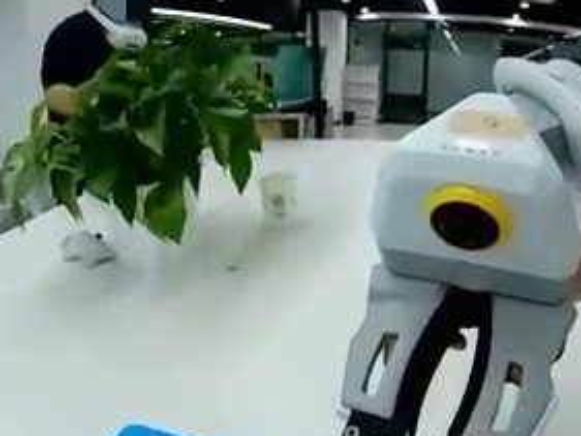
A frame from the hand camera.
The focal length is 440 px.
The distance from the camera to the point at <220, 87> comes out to 544 mm.
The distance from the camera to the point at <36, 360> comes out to 419 mm.
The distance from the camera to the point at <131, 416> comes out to 333 mm.
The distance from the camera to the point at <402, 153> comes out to 133 mm.
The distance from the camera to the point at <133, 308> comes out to 517 mm.
